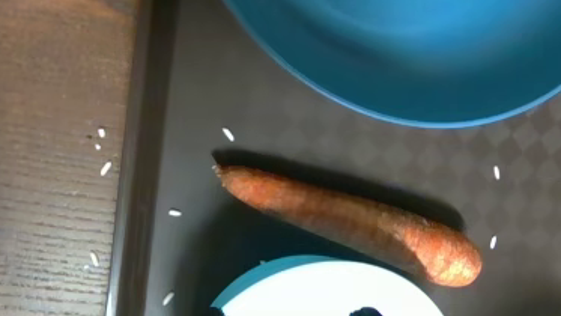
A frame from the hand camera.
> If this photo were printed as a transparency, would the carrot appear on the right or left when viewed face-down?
Left.
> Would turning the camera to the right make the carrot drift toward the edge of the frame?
No.
